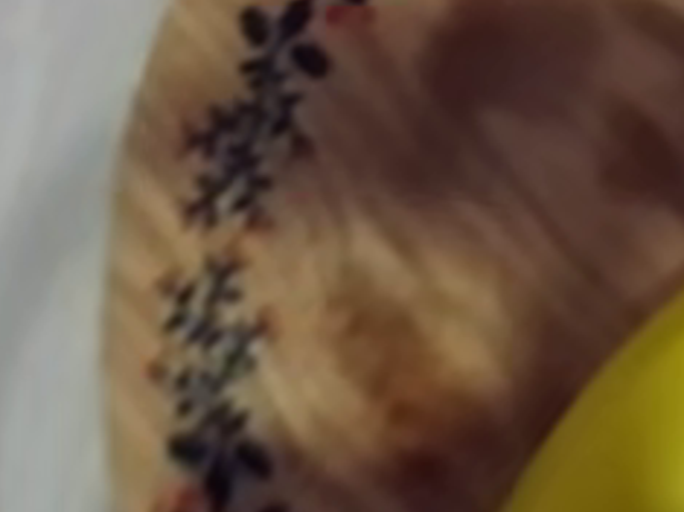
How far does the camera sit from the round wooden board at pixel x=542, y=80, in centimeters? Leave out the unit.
16.4
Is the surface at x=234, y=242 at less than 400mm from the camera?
yes
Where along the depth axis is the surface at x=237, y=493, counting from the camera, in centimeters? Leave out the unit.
17.1
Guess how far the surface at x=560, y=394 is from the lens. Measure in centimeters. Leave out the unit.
16.0
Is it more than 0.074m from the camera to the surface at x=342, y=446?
yes
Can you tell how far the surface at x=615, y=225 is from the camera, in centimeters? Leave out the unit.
16.0
